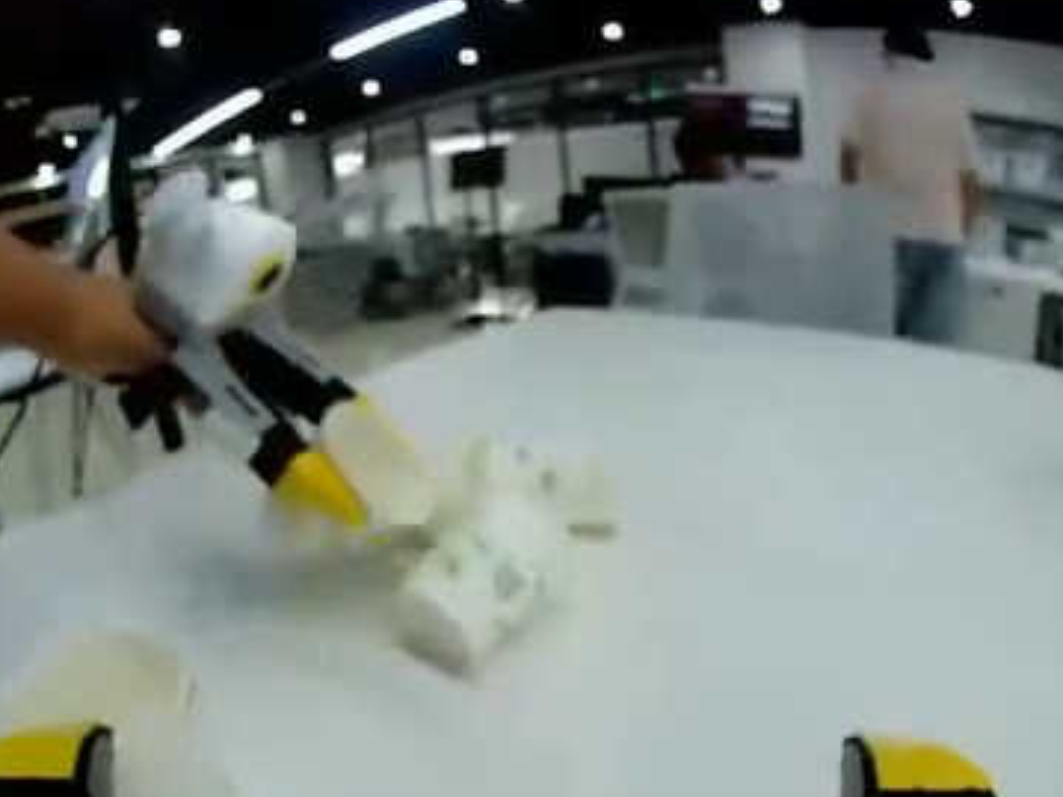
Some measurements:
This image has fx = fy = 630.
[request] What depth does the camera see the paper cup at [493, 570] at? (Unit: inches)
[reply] That's 12.7 in.
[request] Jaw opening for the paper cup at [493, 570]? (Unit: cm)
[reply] Maybe 6.5 cm.
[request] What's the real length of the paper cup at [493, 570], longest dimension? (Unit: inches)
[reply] My estimate is 4.3 in.
